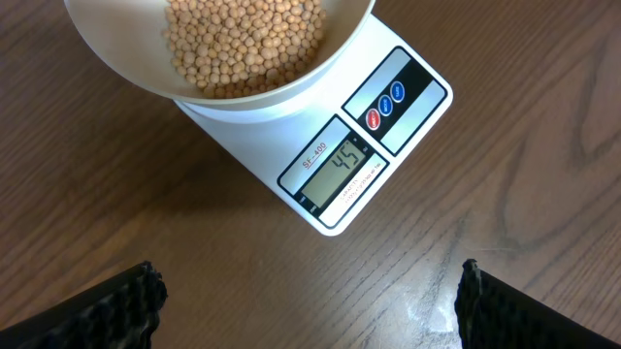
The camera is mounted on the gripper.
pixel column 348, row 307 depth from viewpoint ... 243 mm
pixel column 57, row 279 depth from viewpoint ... 243 mm
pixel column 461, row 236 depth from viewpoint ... 250 mm
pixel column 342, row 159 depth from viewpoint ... 238 mm
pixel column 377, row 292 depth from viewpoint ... 245 mm
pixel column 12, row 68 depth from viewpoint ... 260 mm
